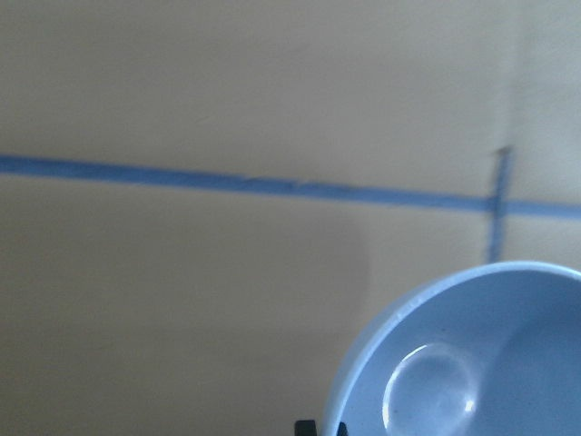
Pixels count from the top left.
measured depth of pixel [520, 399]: 0.21 m
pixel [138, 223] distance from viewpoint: 0.23 m
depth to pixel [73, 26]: 0.22 m
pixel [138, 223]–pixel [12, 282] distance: 0.07 m
